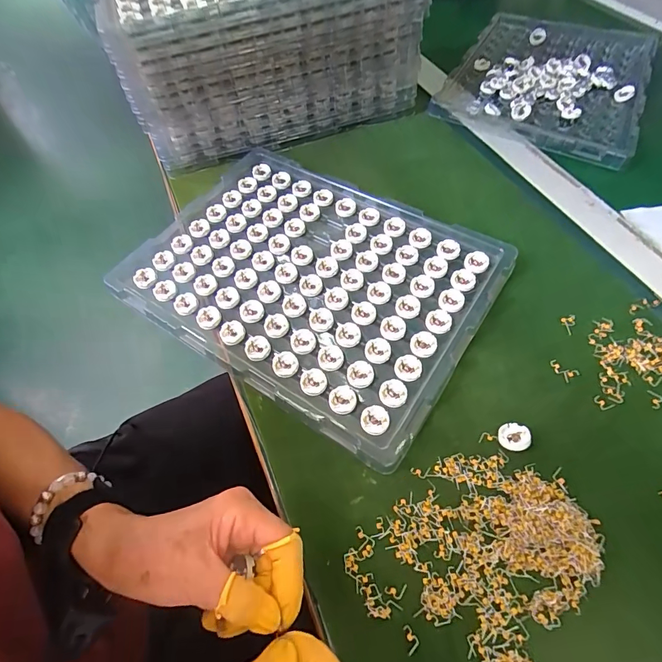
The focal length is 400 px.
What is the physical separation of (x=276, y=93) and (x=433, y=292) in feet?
1.023

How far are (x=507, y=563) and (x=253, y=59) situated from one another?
527mm

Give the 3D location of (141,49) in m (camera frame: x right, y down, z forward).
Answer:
(-0.190, -0.282, 0.398)

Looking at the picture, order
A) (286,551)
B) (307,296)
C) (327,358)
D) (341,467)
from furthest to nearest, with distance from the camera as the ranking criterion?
(307,296) > (327,358) > (341,467) > (286,551)

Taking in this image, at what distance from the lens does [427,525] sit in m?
0.290

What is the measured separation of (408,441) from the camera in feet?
1.035

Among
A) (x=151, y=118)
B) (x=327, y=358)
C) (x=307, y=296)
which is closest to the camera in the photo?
(x=327, y=358)

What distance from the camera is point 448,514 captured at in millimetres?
293

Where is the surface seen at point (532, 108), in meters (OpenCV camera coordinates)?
(0.272, -0.300, 0.535)

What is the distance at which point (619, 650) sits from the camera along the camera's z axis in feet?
0.812

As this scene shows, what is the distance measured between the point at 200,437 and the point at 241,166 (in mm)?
341

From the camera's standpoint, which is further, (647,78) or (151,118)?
(647,78)

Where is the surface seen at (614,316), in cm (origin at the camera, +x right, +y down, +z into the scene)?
(26.2, -1.4, 36.6)

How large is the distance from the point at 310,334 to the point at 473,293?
16.1cm

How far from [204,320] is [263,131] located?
27.9 cm

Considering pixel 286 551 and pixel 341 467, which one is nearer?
pixel 286 551

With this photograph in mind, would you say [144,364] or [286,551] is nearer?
[286,551]

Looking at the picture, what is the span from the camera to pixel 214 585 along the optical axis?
22.5cm

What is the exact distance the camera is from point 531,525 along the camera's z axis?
0.903ft

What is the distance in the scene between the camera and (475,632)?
0.257 metres

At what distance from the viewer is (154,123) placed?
463 mm

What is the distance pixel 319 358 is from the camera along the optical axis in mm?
358

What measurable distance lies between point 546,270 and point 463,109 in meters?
0.273
